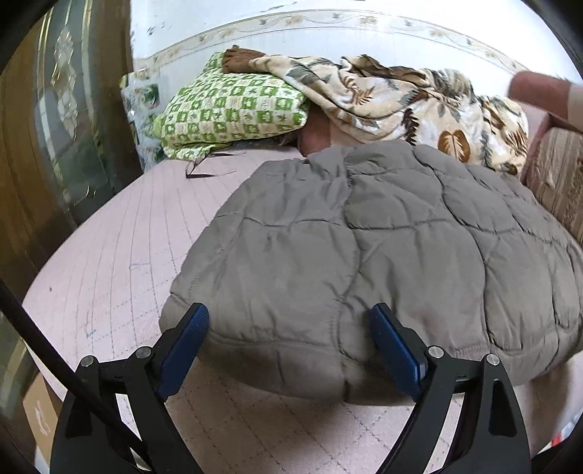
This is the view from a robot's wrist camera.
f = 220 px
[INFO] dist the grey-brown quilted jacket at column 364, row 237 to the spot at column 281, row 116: 49.3 centimetres
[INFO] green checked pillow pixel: column 229, row 113
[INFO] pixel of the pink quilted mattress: column 109, row 255
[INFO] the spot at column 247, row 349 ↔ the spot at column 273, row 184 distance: 17.7 centimetres
